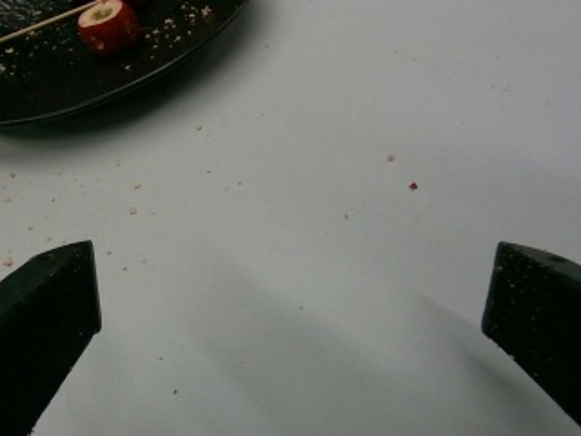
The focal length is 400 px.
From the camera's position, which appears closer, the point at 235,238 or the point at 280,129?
the point at 235,238

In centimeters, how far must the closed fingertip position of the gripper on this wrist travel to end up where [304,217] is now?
3.1

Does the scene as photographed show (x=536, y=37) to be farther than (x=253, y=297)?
Yes

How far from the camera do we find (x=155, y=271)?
0.136 metres

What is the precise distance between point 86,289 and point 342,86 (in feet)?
0.464

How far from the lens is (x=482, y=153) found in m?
0.148

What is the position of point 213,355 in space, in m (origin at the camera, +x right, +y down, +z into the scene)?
(-0.023, 0.041, 0.117)

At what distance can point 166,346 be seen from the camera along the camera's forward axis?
4.71 inches

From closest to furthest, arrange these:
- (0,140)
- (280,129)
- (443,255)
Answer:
(443,255) < (280,129) < (0,140)

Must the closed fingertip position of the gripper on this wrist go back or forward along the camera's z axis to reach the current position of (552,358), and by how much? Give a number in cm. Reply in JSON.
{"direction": "back", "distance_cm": 3.8}

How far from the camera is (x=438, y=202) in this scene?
0.138 m

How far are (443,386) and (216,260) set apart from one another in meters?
0.077

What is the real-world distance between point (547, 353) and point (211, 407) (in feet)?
0.265

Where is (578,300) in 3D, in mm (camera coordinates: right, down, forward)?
(47, 14, 69)

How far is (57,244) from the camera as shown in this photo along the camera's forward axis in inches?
5.83

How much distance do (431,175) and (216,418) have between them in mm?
106

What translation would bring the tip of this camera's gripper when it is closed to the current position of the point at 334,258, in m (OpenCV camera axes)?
(0.016, 0.007, 0.018)

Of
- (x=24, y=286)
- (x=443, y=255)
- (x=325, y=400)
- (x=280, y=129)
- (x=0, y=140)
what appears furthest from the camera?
(x=0, y=140)

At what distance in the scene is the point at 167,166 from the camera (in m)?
0.165

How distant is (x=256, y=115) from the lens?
0.176m

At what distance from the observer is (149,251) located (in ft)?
0.463

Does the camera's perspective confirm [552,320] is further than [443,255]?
No

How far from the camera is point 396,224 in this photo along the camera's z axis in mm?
135

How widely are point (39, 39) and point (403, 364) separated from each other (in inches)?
10.60

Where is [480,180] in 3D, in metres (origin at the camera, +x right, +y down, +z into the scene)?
(0.065, -0.013, 0.141)

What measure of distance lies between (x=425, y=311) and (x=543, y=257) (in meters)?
0.044

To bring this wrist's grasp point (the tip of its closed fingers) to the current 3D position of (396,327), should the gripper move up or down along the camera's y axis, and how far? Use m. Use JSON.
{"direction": "down", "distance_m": 0.025}
